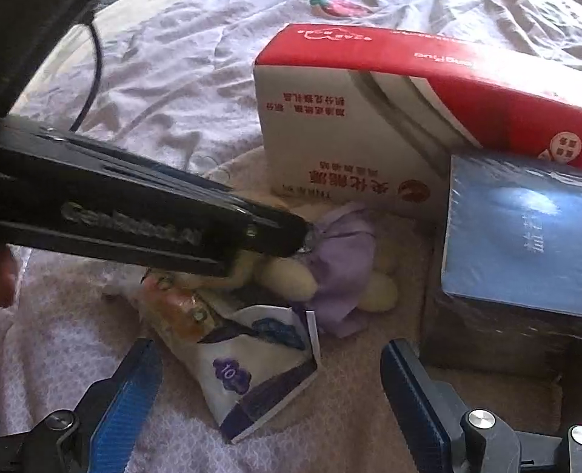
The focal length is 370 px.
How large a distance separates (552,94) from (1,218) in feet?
0.655

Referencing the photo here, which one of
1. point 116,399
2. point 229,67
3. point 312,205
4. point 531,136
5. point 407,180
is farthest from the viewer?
point 229,67

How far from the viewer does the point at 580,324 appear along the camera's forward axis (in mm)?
96

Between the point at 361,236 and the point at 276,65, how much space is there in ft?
0.284

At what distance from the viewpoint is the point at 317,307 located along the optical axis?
0.148 meters

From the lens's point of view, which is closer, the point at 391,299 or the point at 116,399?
the point at 116,399

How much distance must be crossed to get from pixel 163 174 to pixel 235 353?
79mm

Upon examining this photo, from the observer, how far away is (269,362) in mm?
144

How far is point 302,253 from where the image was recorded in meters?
0.156

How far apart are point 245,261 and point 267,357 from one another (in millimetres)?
40

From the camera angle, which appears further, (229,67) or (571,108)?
(229,67)

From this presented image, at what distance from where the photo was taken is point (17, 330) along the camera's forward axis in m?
0.165

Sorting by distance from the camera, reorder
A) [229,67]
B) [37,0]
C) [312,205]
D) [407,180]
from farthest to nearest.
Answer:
[229,67], [312,205], [407,180], [37,0]

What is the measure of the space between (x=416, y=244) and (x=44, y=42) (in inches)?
6.99

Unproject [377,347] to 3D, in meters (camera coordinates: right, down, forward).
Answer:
(0.038, 0.048, 0.155)

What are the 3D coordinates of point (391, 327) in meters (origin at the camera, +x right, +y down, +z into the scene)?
(0.045, 0.040, 0.160)

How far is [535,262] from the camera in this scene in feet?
0.358

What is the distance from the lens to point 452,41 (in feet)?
0.536

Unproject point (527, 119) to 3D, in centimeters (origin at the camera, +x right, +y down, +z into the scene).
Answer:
(10.3, -5.1, 13.4)

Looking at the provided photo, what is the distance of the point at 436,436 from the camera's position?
0.070 meters

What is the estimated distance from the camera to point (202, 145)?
0.231 meters

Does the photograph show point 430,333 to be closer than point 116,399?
No

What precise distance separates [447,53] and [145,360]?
179 mm
